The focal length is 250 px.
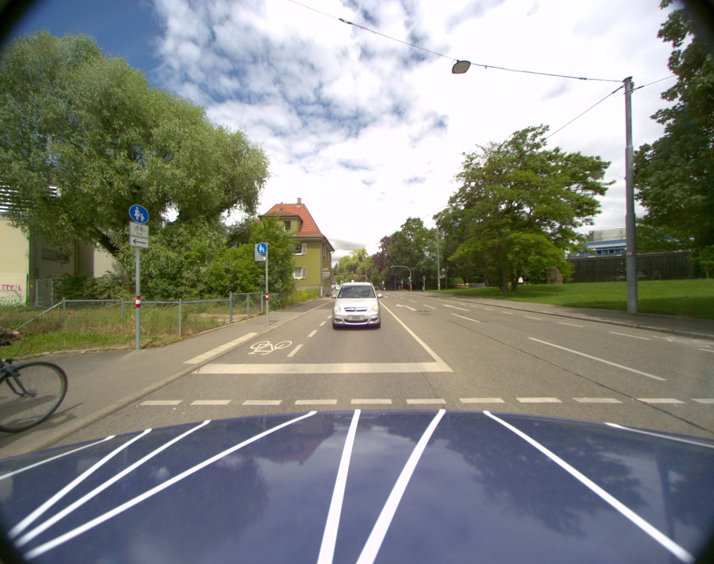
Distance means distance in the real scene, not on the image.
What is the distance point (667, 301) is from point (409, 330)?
16.2 m

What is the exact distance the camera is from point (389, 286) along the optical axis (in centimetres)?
7907

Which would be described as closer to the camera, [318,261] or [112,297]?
[112,297]

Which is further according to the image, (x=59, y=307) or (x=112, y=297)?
(x=112, y=297)

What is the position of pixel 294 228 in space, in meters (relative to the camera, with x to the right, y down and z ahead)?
(-7.37, -6.48, 28.79)

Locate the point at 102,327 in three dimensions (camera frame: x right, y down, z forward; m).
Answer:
(-7.20, 1.21, 7.05)

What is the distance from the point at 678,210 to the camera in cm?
791

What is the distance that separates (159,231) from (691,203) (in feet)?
80.2

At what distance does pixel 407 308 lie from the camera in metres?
15.5

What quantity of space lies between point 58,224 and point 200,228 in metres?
6.88

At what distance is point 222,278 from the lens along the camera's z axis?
48.6 feet

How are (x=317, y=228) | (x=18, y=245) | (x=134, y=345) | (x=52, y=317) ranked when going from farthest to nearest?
(x=317, y=228), (x=18, y=245), (x=52, y=317), (x=134, y=345)

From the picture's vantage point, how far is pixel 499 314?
42.4ft

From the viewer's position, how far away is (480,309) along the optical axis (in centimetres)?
1520

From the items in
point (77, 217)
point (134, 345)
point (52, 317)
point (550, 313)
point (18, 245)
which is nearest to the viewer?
point (134, 345)

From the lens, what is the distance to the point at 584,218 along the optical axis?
23.3m

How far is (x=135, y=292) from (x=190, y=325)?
12.9 metres

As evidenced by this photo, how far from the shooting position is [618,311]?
39.0 ft

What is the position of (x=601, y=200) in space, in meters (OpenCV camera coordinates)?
(23.13, -7.98, 23.88)

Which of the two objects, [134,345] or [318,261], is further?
[318,261]

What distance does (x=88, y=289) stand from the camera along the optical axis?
53.7 feet

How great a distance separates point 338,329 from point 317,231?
23038 mm

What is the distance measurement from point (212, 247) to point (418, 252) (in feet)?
163
